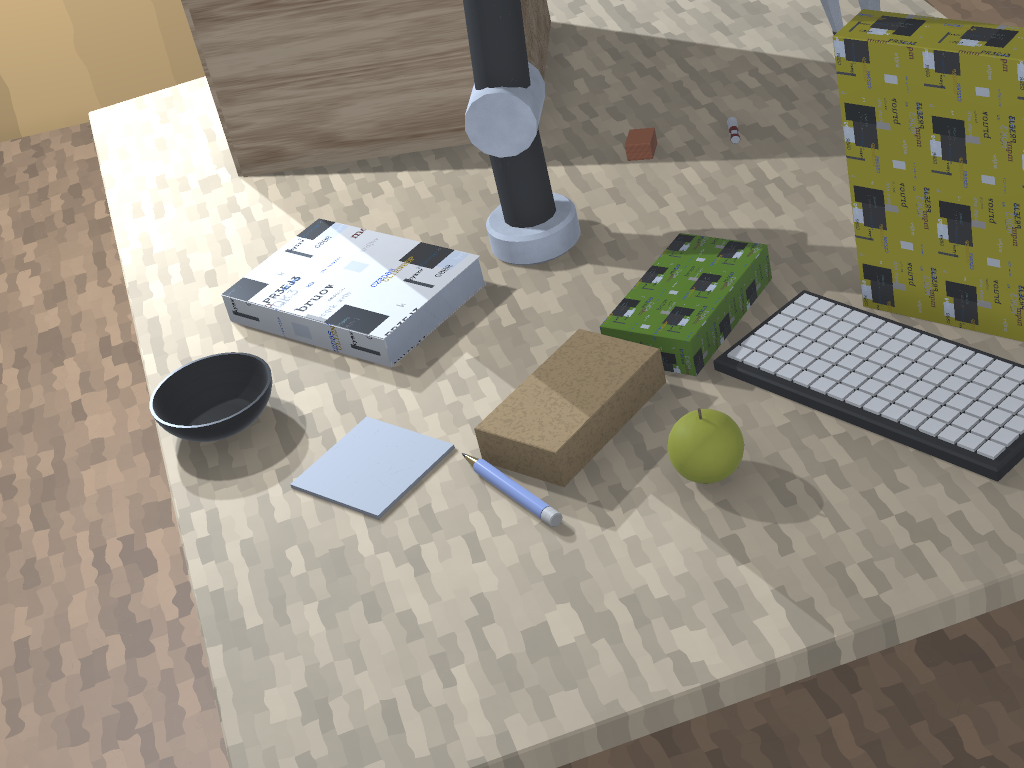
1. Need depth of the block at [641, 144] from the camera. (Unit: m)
2.03
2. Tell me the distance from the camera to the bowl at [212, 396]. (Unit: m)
1.82
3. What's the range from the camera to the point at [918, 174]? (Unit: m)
1.61
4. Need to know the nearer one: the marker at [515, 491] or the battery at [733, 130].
marker
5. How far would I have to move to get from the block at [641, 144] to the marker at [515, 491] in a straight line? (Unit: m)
0.58
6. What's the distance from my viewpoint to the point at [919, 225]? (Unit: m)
1.64
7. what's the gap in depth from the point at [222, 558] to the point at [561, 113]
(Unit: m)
0.55
